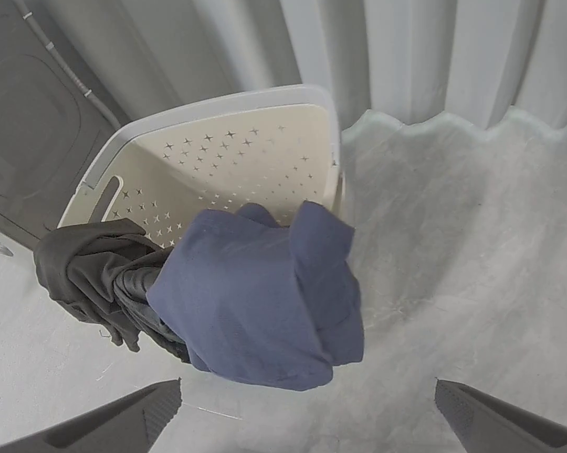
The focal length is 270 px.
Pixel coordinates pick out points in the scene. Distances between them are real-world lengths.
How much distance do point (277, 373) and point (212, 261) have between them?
0.117 metres

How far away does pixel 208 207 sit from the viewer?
0.574 meters

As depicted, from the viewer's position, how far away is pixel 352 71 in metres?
0.610

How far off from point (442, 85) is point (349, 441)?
2.714ft

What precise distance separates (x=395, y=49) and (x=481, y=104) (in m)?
0.270

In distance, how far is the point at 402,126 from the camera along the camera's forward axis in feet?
2.320

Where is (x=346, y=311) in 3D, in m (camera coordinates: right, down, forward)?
(0.054, 0.072, 0.222)

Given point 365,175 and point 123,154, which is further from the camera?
point 365,175

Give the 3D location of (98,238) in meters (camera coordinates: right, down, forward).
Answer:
(-0.237, 0.012, 0.313)

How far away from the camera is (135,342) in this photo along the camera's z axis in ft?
1.215

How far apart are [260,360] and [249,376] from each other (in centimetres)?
2.7

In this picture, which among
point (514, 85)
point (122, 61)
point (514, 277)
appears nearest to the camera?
point (514, 277)

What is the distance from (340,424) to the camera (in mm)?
393

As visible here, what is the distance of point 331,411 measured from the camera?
40.9 cm

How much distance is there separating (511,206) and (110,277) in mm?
757

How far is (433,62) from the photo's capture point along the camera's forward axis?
0.535 m

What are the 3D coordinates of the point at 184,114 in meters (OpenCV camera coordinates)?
(-0.149, -0.169, 0.384)

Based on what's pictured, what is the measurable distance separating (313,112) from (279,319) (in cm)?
25.4

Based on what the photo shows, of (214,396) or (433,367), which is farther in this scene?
(214,396)

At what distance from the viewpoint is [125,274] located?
27.3cm

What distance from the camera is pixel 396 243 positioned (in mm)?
546

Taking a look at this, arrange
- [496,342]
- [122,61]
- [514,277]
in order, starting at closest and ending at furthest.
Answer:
[496,342] → [514,277] → [122,61]

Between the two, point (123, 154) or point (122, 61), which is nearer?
point (123, 154)
